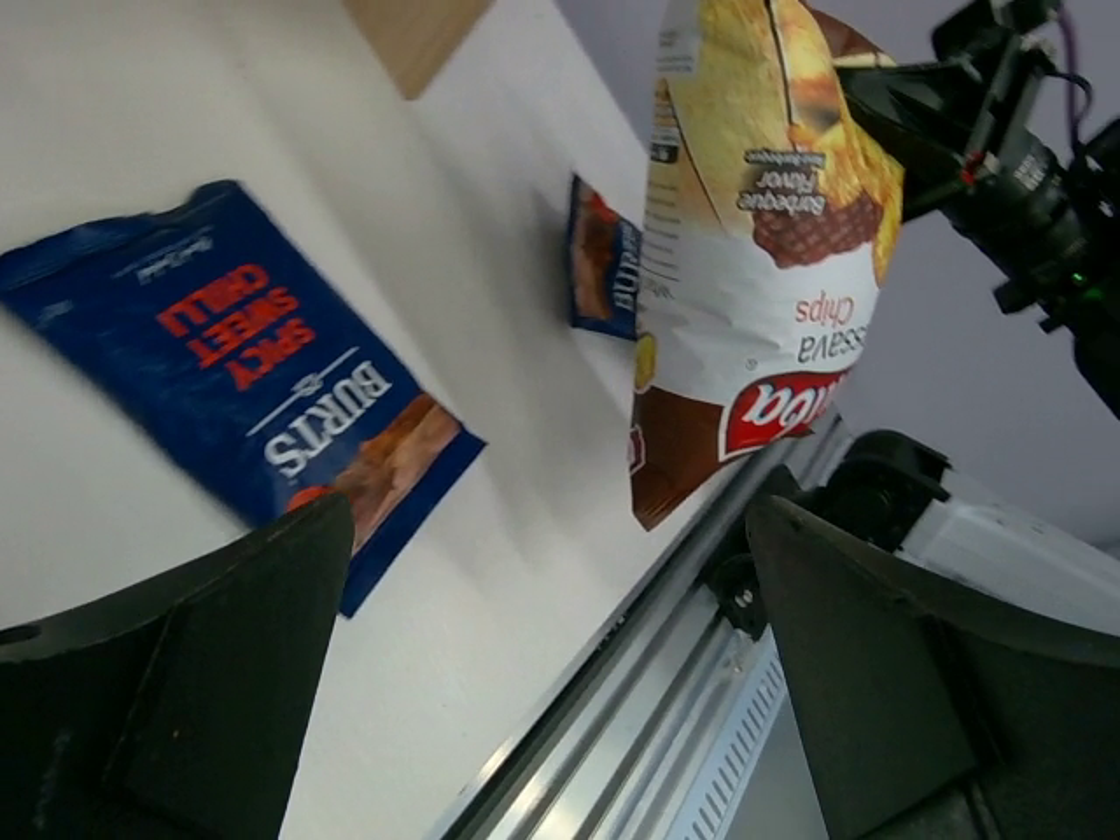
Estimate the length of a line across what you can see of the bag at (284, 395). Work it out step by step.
Real size ≈ 19.7 cm
Edges: (96, 221), (421, 522)
Size in the image = √((421 − 96)² + (522 − 221)²) = 443 px
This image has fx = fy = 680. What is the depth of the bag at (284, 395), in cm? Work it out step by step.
Distance from the camera = focal length × real size / size in the image = 680 × 19.7 / 443 = 30.2 cm
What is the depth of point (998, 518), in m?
0.46
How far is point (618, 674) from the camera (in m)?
0.42
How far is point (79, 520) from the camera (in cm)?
25.8
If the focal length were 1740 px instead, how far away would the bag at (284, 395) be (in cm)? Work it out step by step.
Distance from the camera = focal length × real size / size in the image = 1740 × 19.7 / 443 = 77.4 cm
